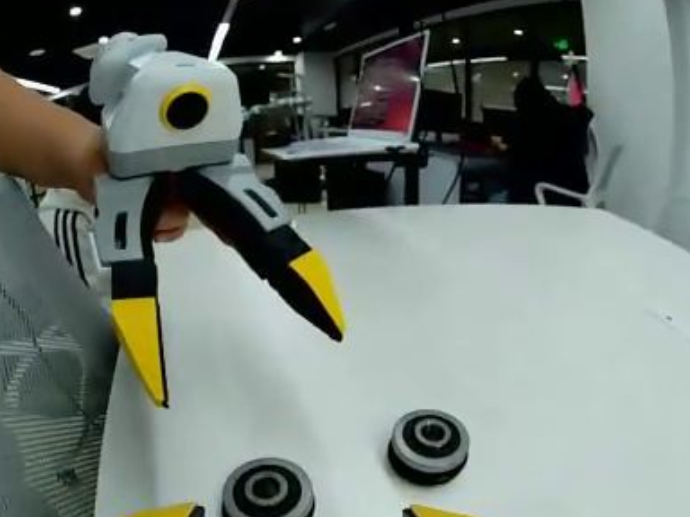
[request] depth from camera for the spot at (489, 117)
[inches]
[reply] The camera is 121.3 in from the spot at (489, 117).
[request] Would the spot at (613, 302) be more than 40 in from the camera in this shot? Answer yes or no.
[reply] No.
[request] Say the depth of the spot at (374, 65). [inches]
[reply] The spot at (374, 65) sits about 33.5 in away.
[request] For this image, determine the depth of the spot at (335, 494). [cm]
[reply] It's roughly 16.0 cm from the lens.
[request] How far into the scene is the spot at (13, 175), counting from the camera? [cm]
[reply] The depth is 22.5 cm.
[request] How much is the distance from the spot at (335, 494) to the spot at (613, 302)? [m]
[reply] Somewhere around 0.411 m.
